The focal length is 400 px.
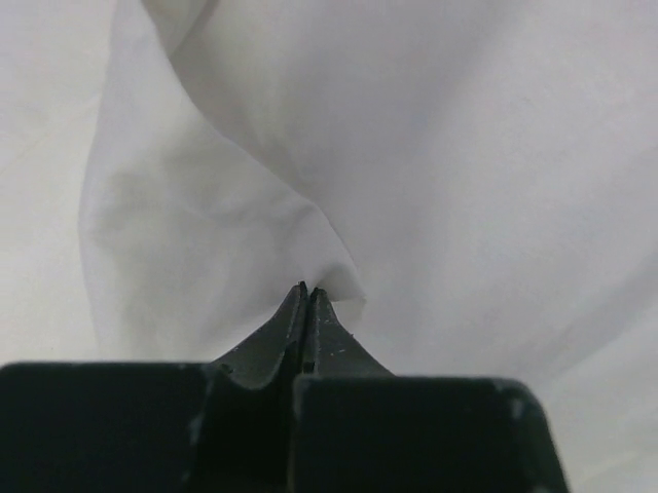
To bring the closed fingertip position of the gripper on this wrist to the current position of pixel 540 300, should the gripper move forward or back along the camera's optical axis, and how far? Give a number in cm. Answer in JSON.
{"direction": "forward", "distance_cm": 2.8}

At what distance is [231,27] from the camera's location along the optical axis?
13.3cm

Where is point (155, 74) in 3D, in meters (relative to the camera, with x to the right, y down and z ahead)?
(-0.055, -0.056, 0.129)

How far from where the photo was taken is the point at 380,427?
31 millimetres

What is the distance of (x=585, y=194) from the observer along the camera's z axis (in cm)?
16.5

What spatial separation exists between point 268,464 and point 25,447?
41mm

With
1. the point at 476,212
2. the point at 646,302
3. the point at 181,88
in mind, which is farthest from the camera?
the point at 646,302

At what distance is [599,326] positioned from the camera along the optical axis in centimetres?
18.5

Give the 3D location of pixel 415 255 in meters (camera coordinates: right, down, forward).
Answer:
(0.036, 0.002, 0.164)

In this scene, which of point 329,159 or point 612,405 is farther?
point 612,405

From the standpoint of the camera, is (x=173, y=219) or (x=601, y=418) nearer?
(x=173, y=219)

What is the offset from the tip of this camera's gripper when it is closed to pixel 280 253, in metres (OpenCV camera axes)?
(-0.012, -0.016, 0.007)

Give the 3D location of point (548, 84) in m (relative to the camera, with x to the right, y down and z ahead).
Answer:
(0.084, -0.062, 0.151)

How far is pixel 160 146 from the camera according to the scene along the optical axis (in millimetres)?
135

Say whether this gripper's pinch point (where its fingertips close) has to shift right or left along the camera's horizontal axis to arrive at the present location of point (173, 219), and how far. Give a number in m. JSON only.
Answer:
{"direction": "left", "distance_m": 0.051}

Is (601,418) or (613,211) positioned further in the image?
(601,418)

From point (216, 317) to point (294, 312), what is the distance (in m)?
0.059

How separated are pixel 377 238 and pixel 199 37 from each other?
95 millimetres

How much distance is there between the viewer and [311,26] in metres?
0.136

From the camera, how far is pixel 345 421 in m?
0.031

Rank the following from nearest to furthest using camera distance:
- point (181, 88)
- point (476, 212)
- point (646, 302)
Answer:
point (181, 88) → point (476, 212) → point (646, 302)

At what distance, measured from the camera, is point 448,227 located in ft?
0.533

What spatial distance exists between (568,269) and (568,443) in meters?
0.096

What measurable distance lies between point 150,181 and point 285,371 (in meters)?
0.096

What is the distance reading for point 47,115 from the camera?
133mm

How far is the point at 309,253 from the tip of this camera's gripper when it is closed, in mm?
18

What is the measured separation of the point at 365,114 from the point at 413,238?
0.052m
